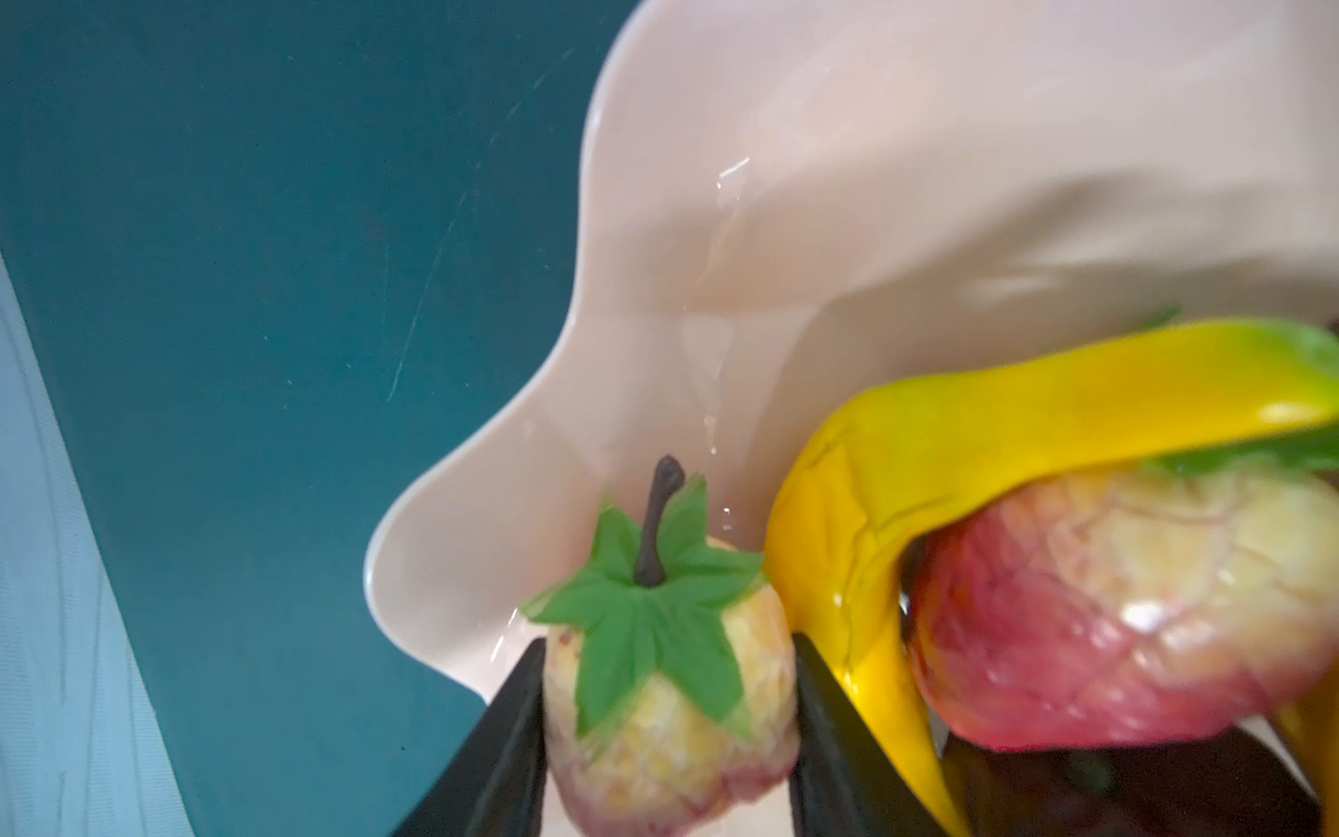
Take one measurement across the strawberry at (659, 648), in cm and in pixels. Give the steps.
Physical size ≈ 4.1 cm
Endpoints: (544, 668), (787, 627)
Size in pixels = √((787 − 544)² + (668 − 627)²) = 246 px
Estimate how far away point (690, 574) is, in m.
0.086
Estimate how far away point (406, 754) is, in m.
0.216
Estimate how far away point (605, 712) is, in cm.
7.2
